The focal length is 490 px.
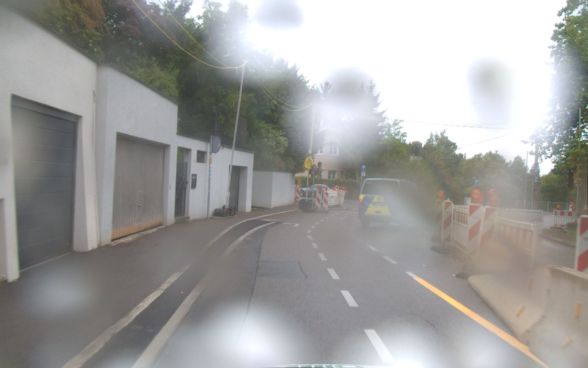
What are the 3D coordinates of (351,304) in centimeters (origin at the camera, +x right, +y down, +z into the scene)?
(70, 156, 655)

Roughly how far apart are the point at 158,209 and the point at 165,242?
8.53ft

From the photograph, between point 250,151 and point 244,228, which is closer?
point 244,228

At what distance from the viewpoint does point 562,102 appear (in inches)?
1037

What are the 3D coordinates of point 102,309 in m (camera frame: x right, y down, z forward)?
(-2.19, 1.37, 5.53)

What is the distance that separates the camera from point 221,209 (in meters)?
19.3

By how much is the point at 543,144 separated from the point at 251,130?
18166 mm

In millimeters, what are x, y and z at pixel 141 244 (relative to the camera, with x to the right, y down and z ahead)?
(-3486, 1331, 10944)

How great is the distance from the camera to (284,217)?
2223 cm

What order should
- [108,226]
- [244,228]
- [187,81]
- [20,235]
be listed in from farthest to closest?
[187,81] → [244,228] → [108,226] → [20,235]

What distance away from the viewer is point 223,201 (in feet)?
67.4

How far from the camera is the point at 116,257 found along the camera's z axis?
30.0 feet

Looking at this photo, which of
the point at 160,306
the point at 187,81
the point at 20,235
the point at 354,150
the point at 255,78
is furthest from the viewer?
the point at 354,150

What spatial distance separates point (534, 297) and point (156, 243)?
26.0ft

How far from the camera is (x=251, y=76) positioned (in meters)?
30.2

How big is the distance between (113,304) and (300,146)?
2681 centimetres

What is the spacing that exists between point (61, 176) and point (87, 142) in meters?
1.11

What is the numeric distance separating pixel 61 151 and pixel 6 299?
11.0 feet

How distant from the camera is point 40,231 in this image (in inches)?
311

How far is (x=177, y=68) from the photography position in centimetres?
1948

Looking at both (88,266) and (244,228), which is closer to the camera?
(88,266)

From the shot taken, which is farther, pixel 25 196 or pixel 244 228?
pixel 244 228

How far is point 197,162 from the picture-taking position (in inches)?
795
